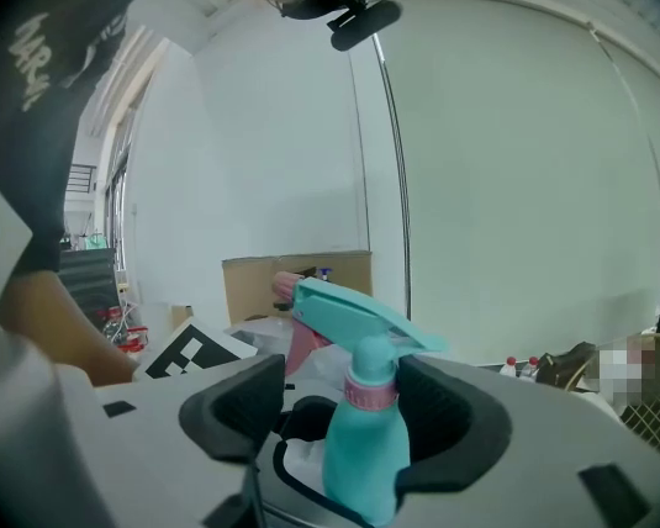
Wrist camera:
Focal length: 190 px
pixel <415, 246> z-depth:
64.4cm
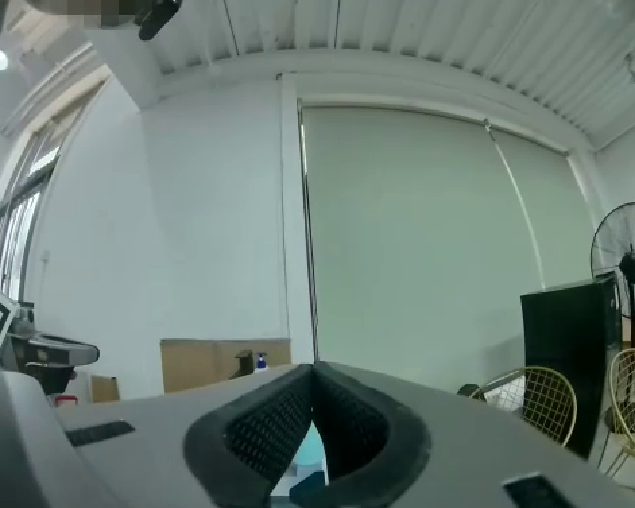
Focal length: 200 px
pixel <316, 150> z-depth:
125.2cm
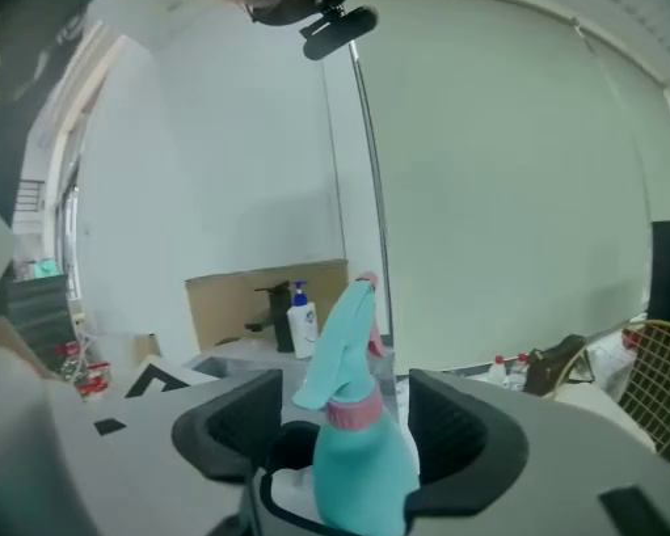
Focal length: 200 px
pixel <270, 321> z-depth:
40.5cm
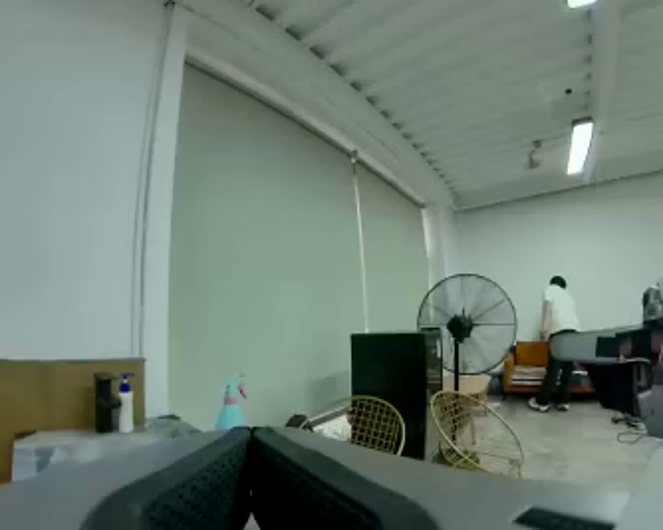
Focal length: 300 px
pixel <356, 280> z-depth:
239.2cm
